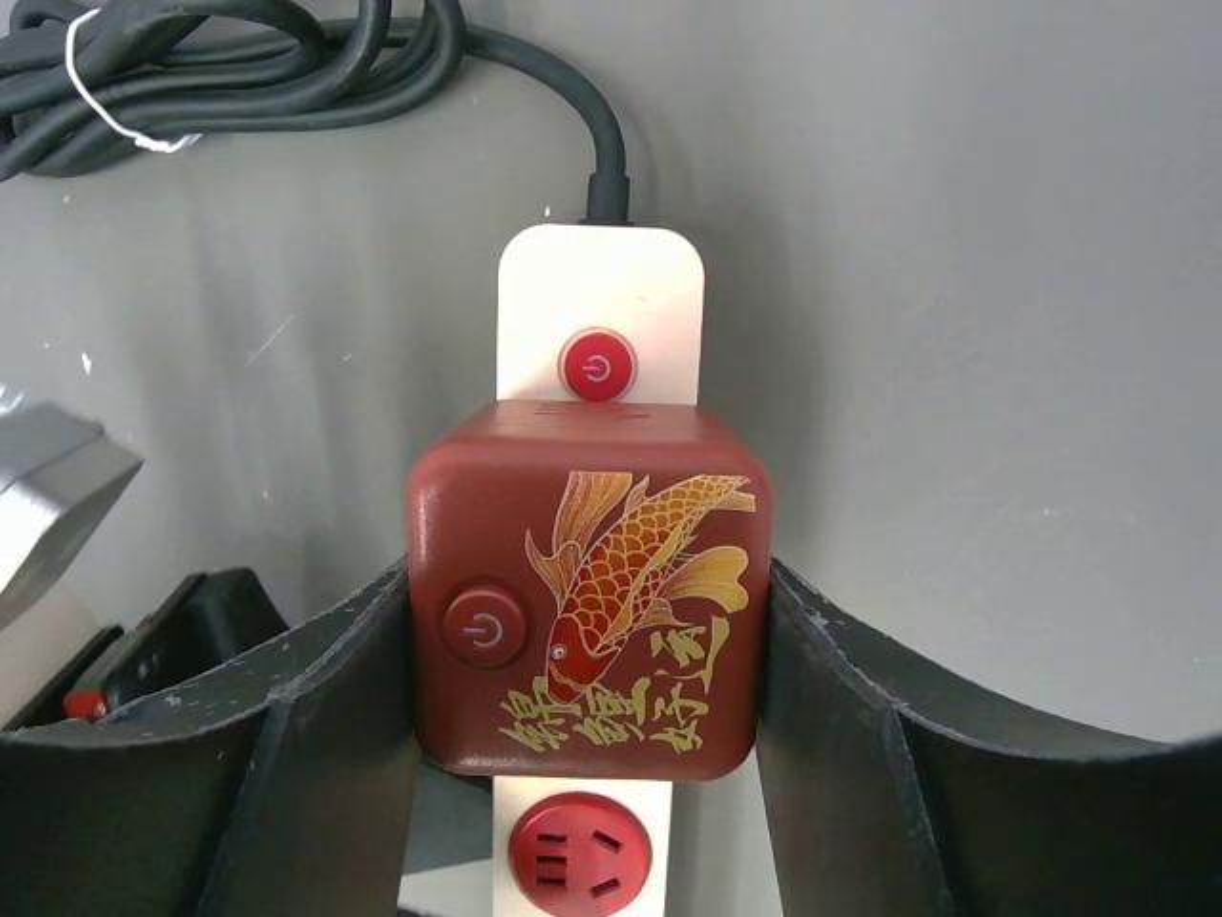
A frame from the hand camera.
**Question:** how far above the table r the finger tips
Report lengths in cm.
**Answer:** 6.0 centimetres

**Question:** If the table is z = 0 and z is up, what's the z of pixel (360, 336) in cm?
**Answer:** 0.0 centimetres

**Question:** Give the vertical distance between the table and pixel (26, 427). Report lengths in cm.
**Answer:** 9.2 centimetres

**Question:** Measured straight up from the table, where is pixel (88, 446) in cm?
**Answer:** 8.5 centimetres

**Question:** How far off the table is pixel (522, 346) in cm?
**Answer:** 4.3 centimetres

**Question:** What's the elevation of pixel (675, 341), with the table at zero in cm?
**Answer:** 3.5 centimetres

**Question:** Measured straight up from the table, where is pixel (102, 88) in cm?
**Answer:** 1.6 centimetres

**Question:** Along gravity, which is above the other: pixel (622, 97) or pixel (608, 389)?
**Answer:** Pixel (608, 389)

